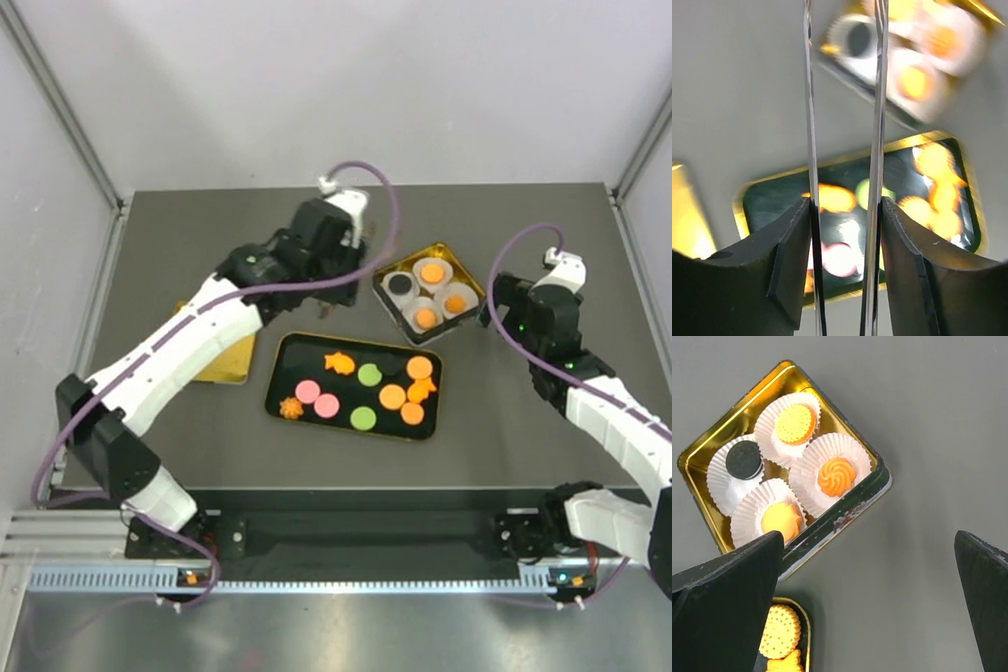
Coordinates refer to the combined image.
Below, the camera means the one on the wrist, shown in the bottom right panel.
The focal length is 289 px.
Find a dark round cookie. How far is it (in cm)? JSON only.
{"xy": [744, 461], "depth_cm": 33.3}
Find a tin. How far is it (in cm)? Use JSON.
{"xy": [854, 504], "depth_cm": 26.9}
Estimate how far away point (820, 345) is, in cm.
36.6
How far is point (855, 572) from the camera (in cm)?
28.6
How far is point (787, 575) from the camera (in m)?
0.30
